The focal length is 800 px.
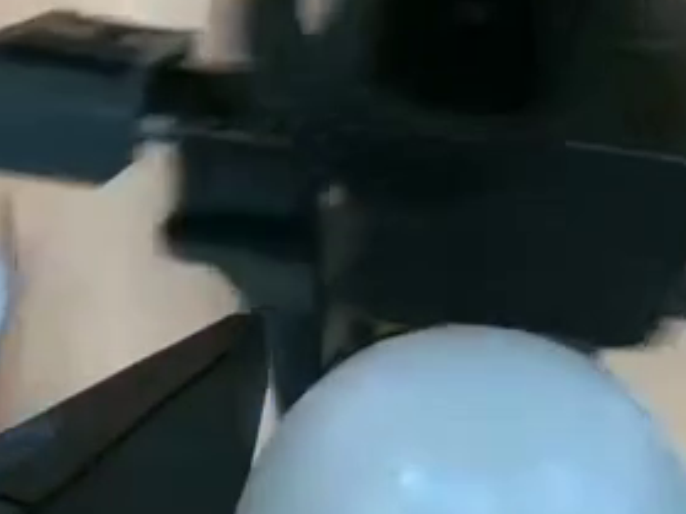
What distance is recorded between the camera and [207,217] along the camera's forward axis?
14.5 cm

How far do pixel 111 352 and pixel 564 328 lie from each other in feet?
0.530

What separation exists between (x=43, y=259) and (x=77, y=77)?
0.385 ft

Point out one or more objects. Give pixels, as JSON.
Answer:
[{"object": "small white pear-shaped frosted lightbulb", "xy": [473, 483]}]

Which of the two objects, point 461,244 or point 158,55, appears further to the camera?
point 158,55

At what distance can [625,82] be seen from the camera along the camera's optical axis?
0.268 feet

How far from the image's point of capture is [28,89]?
12.8 centimetres

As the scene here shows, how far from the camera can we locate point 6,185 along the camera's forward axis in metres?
0.233

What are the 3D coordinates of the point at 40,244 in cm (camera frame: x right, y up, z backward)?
(-8.3, 0.4, -23.3)

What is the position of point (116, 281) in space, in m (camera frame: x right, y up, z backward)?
(-0.062, -0.007, -0.233)

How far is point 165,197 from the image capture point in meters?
0.231

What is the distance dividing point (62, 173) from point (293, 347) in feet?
0.182

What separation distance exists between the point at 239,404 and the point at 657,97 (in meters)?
0.060

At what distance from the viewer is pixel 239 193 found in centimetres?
14.3

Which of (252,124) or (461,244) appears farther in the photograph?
(252,124)

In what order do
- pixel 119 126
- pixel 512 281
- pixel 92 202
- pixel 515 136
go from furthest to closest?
pixel 92 202 → pixel 119 126 → pixel 512 281 → pixel 515 136

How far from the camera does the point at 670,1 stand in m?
0.095

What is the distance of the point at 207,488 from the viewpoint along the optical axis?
0.297 feet
